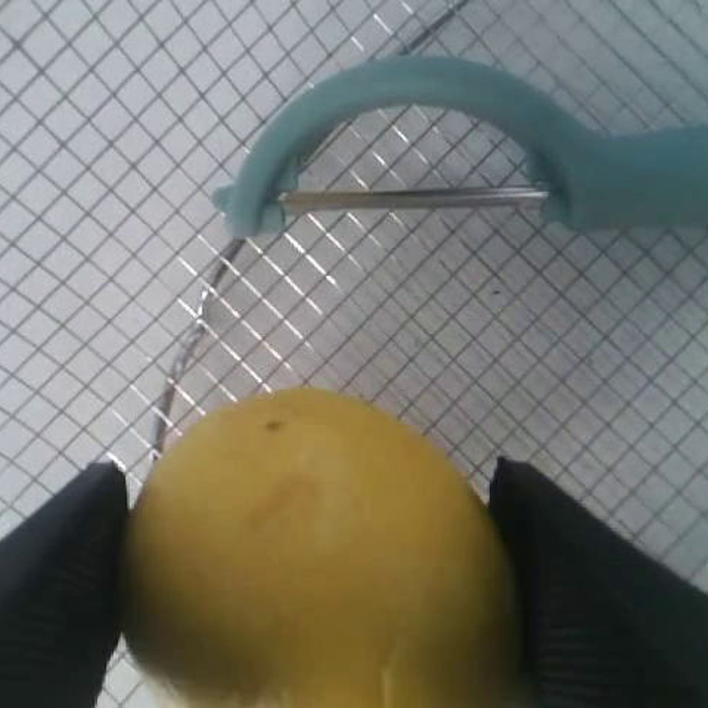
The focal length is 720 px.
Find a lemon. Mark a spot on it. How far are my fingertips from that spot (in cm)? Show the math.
Where the fingertips would meet: pixel (310, 514), depth ~ 12.0 cm
Lemon: pixel (317, 564), depth ~ 8.6 cm
Forward = object depth - fingertip depth = 8.6 - 12.0 = -3.4 cm
Right of the fingertips ~ 0.0 cm
Down from the fingertips ~ -0.3 cm
Straight-line distance = sqrt(forward**2 + right**2 + down**2) = sqrt((-3.4)**2 + 0.0**2 + (-0.3)**2) = 3.4 cm
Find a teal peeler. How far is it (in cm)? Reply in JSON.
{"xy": [707, 176], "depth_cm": 13.9}
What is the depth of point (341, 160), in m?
0.163
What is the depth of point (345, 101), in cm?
15.3
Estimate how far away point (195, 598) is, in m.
0.090
